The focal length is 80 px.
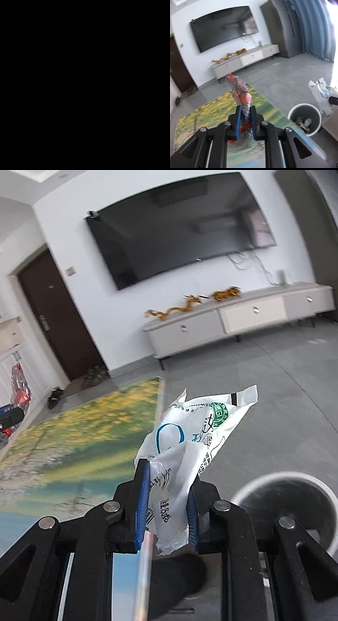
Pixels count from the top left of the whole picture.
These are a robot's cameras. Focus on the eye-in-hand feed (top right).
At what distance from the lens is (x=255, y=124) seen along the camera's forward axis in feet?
0.251

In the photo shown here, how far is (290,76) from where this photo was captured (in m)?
1.248

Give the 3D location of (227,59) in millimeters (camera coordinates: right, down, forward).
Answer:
(-578, -555, 1629)

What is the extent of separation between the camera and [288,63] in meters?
1.678

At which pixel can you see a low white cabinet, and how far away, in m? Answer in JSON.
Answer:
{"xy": [247, 60], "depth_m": 1.766}

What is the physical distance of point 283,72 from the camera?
1432mm

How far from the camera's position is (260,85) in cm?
125.1

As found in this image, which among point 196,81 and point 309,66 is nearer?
point 309,66

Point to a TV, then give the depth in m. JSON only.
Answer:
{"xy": [223, 28], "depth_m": 1.411}

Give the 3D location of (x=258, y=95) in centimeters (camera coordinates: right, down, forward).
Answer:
(2.4, 5.7, 38.0)

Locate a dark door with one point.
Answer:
[174, 64]

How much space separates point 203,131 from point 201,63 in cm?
195.7

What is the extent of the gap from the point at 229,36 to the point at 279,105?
5.786ft

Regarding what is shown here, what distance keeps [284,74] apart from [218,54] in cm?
150.0

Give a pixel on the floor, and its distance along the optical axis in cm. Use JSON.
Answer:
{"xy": [292, 77], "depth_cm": 121.5}

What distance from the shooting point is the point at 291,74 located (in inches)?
51.69

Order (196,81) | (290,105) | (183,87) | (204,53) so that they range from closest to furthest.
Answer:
(290,105)
(204,53)
(196,81)
(183,87)

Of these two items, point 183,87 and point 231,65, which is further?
point 183,87

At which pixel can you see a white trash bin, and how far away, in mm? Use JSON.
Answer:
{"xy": [304, 119], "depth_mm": 495}

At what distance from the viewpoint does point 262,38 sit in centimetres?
203.5

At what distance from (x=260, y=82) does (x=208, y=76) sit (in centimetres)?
133.0

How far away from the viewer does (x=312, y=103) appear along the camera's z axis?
725 mm
